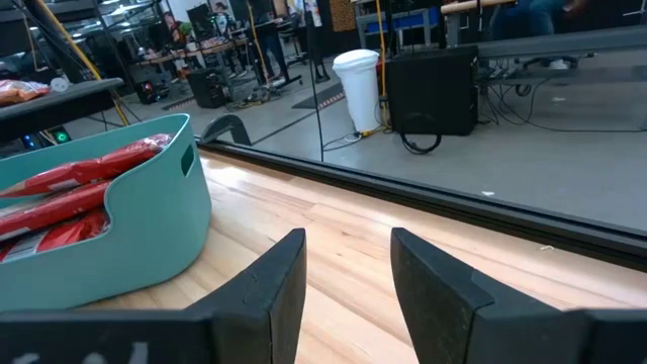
<question>The teal basket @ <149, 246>: nearer than 20 inches to the end effector's fingertips?</question>
<answer>yes</answer>
<question>The red popcorn packet @ <55, 208> is to the right of the end effector, true?</question>
<answer>no</answer>
<question>How much approach distance remains between the fingertips and the red popcorn packet @ <55, 208>?</question>
<answer>roughly 6.4 inches</answer>
